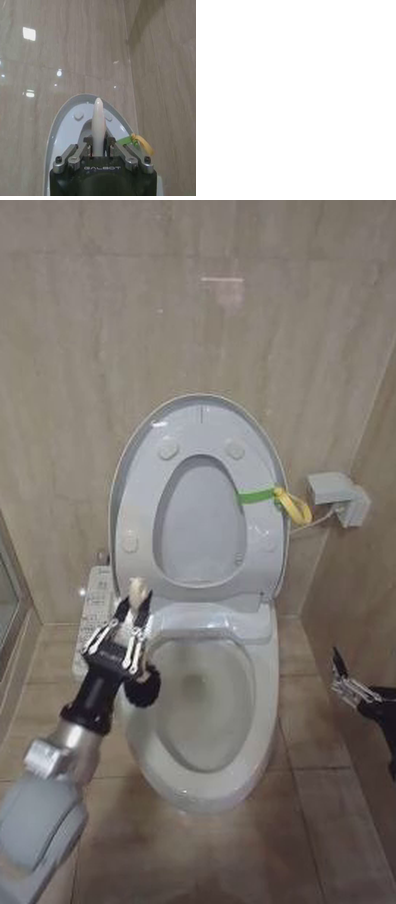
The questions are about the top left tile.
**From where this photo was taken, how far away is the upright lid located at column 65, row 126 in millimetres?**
519 millimeters

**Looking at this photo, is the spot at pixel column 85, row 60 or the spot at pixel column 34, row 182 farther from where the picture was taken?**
the spot at pixel column 85, row 60

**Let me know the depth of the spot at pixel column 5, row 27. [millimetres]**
832 millimeters

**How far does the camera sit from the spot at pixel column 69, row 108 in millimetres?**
578 millimeters

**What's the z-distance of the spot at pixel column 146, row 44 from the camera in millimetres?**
1067 millimeters

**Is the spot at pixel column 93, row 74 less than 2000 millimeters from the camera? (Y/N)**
Y

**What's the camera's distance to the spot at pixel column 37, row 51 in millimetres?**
878 millimeters

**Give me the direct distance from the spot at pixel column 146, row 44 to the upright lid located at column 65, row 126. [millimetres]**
847 millimeters

